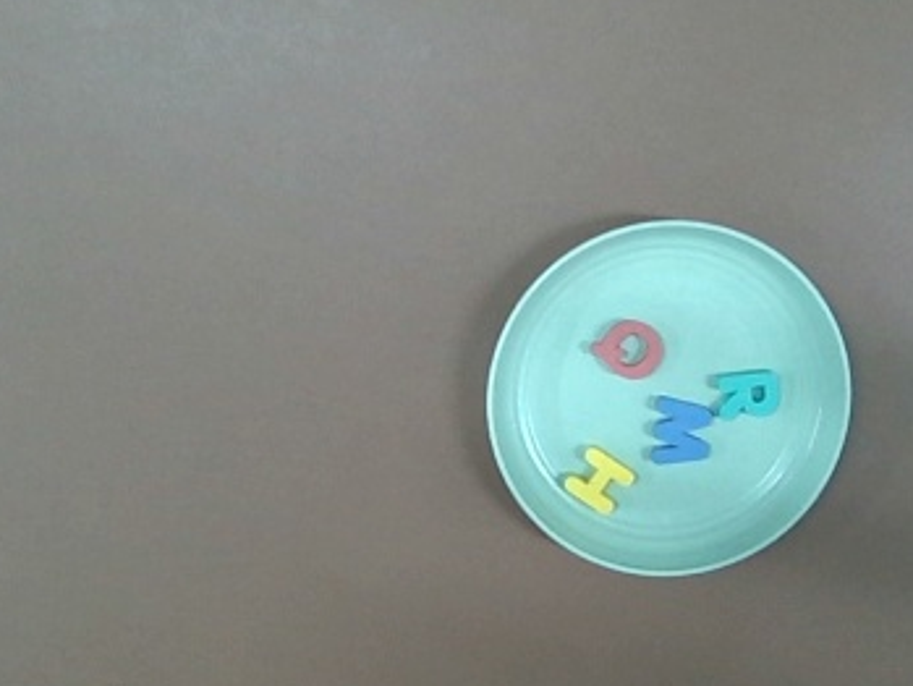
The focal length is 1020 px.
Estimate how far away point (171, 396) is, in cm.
57.8
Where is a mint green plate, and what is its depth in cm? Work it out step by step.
Position in the image: (725, 305)
Edges: (487, 397), (848, 397)
Apparent span = 848 - 487 = 361 px
True span ~ 19.9 cm
Depth = focal length * true span / apparent span = 1020 * 19.9 / 361 = 56.2 cm
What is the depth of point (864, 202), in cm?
56.4
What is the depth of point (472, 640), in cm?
61.1
